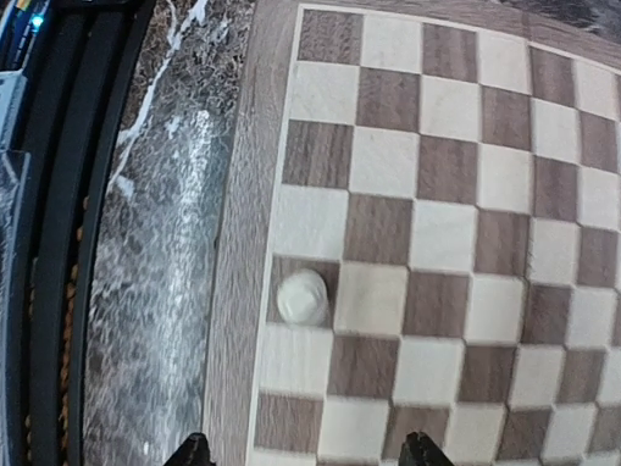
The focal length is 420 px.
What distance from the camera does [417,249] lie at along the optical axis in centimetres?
17.9

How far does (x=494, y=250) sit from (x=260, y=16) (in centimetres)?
16.0

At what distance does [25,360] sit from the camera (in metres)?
0.204

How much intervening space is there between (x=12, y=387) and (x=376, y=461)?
0.713 ft

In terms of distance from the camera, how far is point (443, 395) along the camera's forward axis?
174 millimetres

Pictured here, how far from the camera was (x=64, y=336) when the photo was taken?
0.207 meters

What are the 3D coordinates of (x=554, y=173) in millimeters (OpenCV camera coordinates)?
(120, -30, 181)

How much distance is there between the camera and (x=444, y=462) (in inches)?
2.94

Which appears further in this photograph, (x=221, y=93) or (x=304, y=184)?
(x=221, y=93)

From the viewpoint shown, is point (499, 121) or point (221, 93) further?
point (221, 93)

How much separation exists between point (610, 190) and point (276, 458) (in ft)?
0.703

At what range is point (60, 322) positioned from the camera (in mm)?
205

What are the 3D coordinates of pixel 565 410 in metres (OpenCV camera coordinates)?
(0.130, 0.089, 0.172)

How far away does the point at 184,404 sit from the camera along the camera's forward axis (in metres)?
0.201

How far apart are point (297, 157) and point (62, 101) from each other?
15.3 centimetres

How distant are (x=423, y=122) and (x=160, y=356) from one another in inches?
6.90

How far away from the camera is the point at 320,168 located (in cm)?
18.3

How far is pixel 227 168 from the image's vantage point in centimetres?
18.5

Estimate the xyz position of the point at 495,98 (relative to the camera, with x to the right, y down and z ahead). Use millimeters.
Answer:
(90, -66, 184)

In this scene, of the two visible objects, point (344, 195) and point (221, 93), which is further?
point (221, 93)

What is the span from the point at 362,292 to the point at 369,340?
2.2 centimetres
